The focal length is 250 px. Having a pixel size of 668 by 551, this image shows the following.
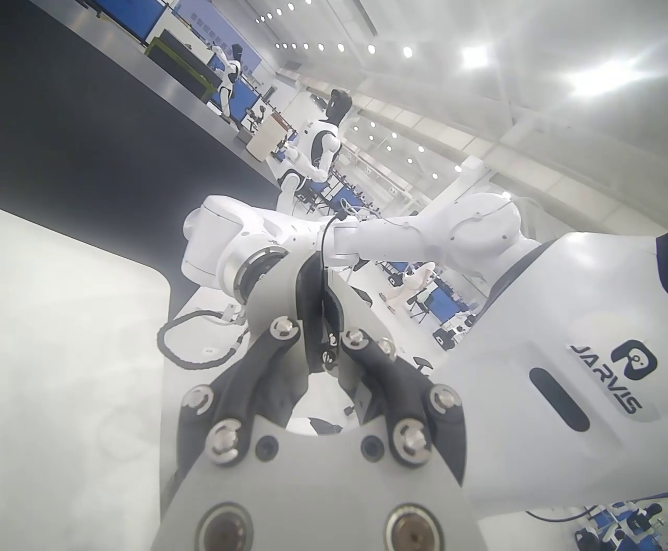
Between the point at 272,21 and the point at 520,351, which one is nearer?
the point at 520,351

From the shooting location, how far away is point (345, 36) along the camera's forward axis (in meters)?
6.260

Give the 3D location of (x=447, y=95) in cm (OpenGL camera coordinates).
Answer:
(269.6, 396.5, -528.3)

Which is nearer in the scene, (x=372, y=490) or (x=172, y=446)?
(x=372, y=490)

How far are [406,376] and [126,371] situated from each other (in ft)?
1.428

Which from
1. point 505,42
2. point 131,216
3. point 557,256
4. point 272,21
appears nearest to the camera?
point 557,256

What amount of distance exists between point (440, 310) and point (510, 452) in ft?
19.155

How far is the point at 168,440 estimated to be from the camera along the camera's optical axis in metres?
0.351

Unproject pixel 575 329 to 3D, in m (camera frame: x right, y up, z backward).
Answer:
(0.251, -0.054, -0.235)

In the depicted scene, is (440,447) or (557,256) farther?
(557,256)

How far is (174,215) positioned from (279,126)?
0.455m

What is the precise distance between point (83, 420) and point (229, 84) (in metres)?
5.719

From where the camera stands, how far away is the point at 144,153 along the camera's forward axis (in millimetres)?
601

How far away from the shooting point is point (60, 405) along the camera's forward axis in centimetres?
27.0

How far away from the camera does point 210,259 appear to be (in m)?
0.286

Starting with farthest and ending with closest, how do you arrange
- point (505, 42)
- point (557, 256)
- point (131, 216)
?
point (505, 42)
point (131, 216)
point (557, 256)

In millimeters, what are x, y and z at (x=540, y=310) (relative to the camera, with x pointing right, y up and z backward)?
(241, -39, -269)

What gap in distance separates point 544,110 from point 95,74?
5951 millimetres

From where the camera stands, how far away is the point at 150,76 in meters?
0.589

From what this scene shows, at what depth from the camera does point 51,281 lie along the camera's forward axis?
1.159 ft

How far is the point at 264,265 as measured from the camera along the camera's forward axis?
24.9 cm

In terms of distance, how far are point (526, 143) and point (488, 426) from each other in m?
6.249

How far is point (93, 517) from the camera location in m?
0.225
